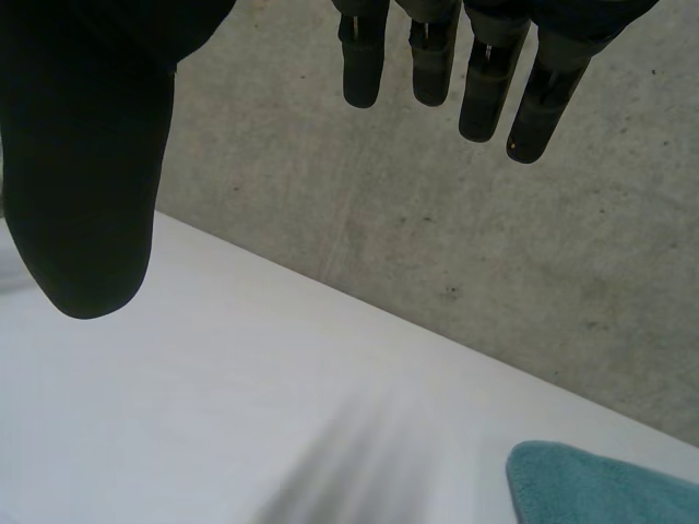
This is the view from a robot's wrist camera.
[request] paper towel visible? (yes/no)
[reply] No.
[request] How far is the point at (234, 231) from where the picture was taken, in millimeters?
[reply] 802
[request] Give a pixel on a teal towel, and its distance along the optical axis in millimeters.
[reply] (595, 489), 332mm
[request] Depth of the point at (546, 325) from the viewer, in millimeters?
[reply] 641
